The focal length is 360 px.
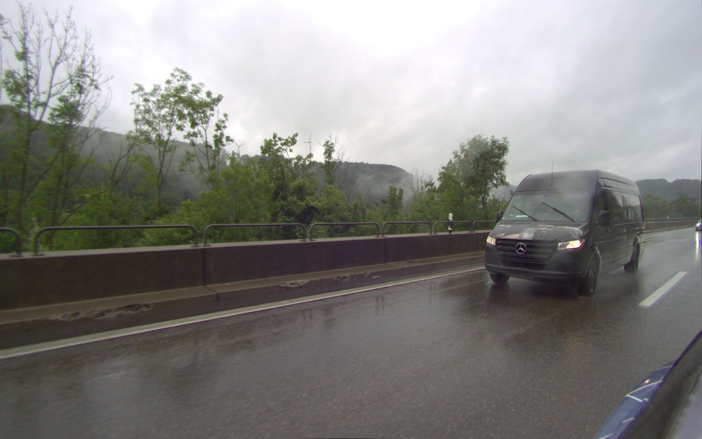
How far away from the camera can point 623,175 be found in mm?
9131

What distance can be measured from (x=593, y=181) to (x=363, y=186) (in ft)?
36.0

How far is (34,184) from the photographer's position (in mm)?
12529

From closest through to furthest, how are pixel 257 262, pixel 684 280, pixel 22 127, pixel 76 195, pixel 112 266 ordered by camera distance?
pixel 112 266
pixel 257 262
pixel 684 280
pixel 22 127
pixel 76 195

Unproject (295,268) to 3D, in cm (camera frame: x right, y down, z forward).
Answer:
(-113, 114, 814)

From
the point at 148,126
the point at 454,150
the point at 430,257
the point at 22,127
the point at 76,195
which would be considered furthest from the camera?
the point at 454,150

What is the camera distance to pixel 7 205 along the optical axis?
12.6 metres

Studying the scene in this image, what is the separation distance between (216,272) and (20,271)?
9.21 ft

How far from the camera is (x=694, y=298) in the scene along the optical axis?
6.66 meters

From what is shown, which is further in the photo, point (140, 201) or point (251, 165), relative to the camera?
point (140, 201)

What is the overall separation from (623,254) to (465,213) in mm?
15495

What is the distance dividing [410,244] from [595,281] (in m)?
4.75

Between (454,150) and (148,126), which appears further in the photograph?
(454,150)

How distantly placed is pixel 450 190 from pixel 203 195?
59.4 feet

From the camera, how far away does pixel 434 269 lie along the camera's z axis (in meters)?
9.86

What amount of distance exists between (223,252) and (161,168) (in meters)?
12.3

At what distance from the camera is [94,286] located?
565 cm

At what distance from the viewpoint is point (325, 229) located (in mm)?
14346

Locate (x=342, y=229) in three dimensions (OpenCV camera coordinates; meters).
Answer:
(-0.18, 0.62, 17.13)

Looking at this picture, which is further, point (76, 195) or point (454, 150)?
point (454, 150)

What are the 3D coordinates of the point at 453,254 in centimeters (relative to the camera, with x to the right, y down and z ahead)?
(358, 127, 1217)

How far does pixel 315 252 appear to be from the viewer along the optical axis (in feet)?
28.0

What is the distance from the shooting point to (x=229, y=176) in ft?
39.3
